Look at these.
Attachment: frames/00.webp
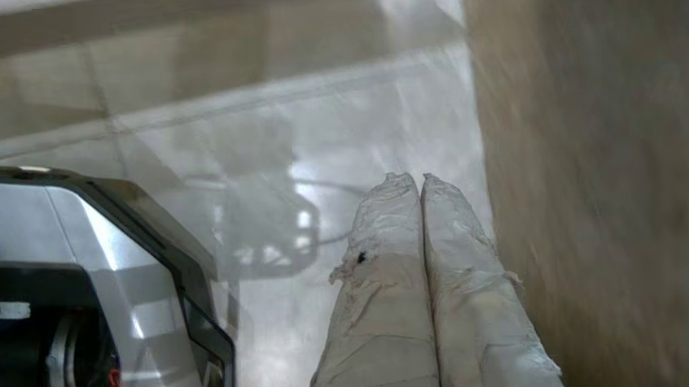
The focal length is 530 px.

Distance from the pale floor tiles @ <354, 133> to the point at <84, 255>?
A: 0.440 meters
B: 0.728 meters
A
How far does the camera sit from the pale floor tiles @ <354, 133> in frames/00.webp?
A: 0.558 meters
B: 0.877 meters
B
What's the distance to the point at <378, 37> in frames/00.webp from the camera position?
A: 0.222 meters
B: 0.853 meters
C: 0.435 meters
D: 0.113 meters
B
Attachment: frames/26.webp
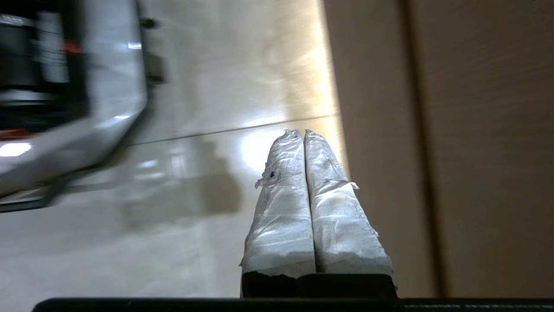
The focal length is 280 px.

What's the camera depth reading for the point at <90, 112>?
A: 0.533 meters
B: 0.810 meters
A
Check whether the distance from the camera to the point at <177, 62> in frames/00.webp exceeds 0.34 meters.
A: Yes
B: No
A
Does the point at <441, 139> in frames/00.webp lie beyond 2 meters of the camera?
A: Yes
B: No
B
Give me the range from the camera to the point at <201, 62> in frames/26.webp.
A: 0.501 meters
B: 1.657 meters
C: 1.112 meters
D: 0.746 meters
D
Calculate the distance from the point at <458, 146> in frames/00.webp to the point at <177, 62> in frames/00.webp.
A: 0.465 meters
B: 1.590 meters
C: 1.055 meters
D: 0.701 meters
A
